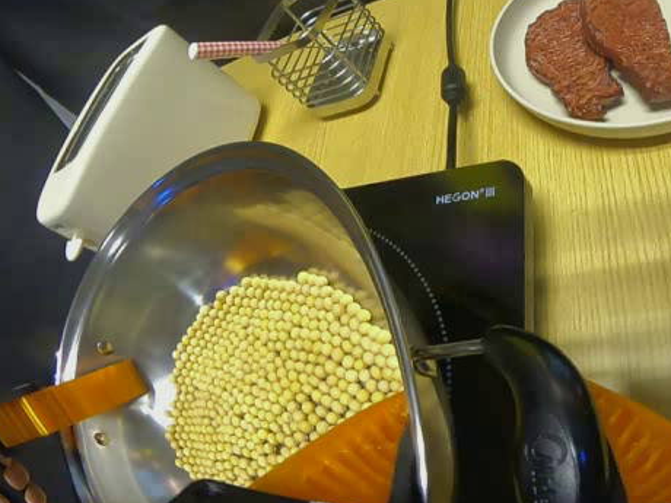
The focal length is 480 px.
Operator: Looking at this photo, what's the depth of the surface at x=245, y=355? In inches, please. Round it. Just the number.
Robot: 10
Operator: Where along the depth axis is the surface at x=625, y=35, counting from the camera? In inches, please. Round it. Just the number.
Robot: 9
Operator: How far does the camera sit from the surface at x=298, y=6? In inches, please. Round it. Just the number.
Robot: 16
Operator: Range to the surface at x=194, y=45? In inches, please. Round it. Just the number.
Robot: 13
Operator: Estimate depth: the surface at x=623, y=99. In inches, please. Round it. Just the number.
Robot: 10
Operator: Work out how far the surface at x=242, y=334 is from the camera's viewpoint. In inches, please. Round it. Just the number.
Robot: 10
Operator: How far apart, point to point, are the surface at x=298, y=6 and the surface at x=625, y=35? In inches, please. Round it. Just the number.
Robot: 12
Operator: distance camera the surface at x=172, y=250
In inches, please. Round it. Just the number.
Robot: 11
